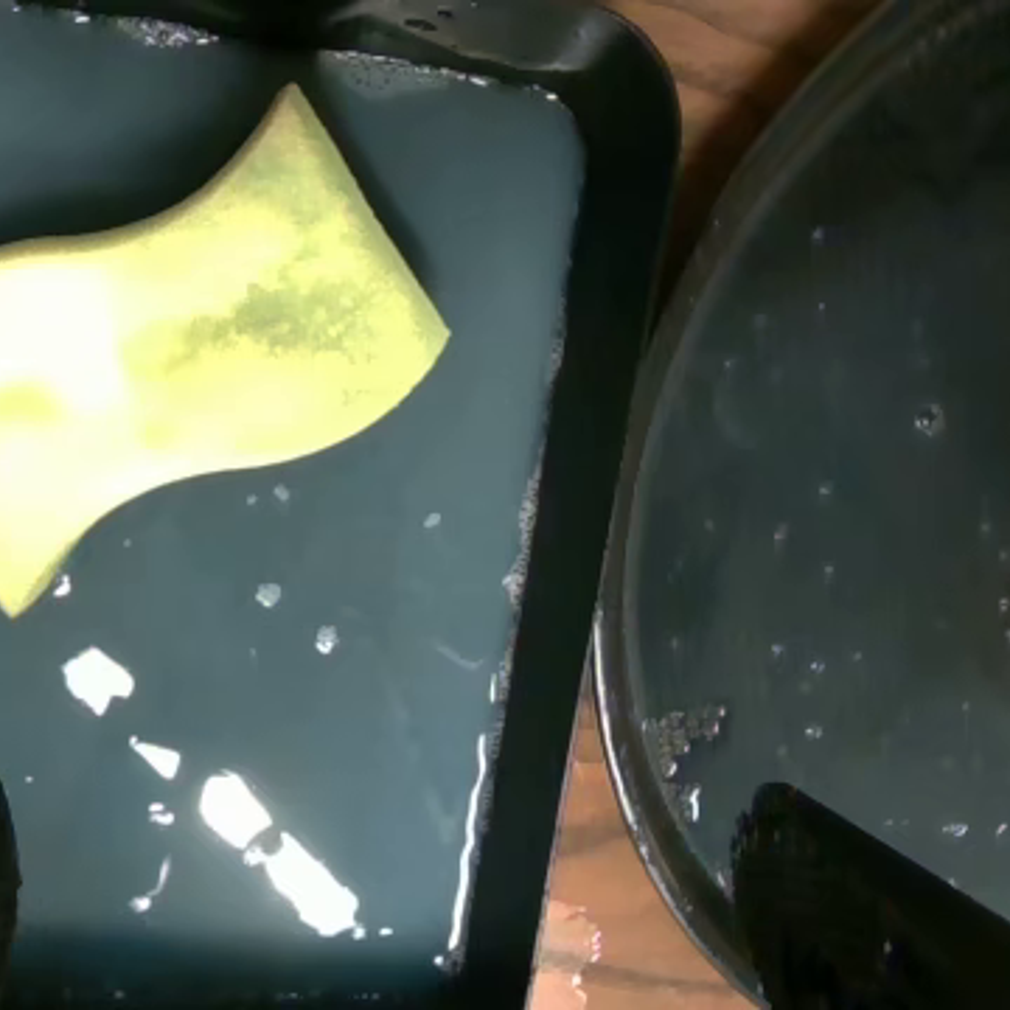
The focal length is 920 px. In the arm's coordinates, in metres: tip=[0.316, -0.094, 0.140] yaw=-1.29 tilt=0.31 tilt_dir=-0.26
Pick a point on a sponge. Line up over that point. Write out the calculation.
Sponge: pixel (99, 366)
Where the gripper would land: (283, 531)
Offset right in the picture ≈ -0.040 m
Offset up in the picture ≈ 0.043 m
Picture right, in the arm's axes = (cos(yaw), sin(yaw)) = (cos(-1.29), sin(-1.29)) = (0.277, -0.961)
Picture up, in the arm's axes = (-sin(yaw), cos(yaw)) = (0.961, 0.277)
Move = offset right × picture right + offset up × picture up = -0.040 × (0.277, -0.961) + 0.043 × (0.961, 0.277) = (0.030, 0.050) m
New position = tip + move = (0.316, -0.094) + (0.030, 0.050) = (0.346, -0.044) m
Length of the move = √(0.030² + 0.050²) = 0.058 m
Lined up to begin with (within 0.02 m)? 0.058 ≥ 0.02, so no
